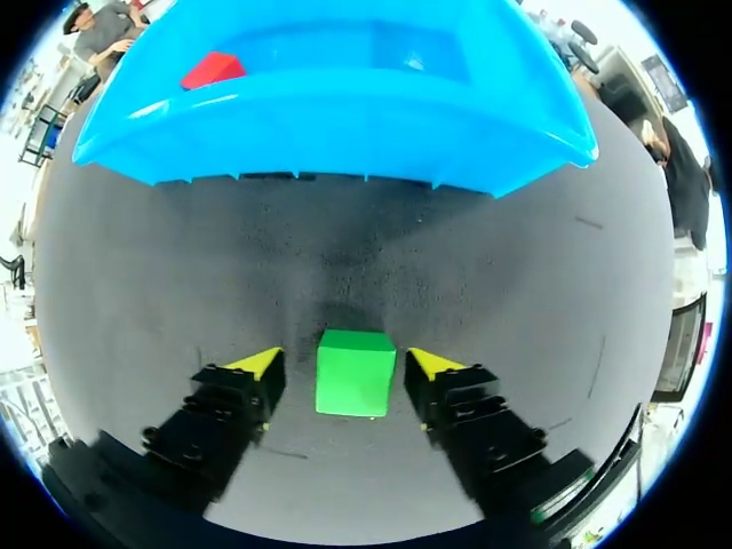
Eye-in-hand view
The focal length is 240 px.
1. Please determine how far apart the surface at (286, 436) and the surface at (205, 127) are. Roughly is fine.
15 cm.
2. Please report the distance between the lens and the surface at (271, 355). Roughly is fine.
9 cm.
3. From this vantage point, how far off is the surface at (364, 116)? Roughly is fine.
6 cm.
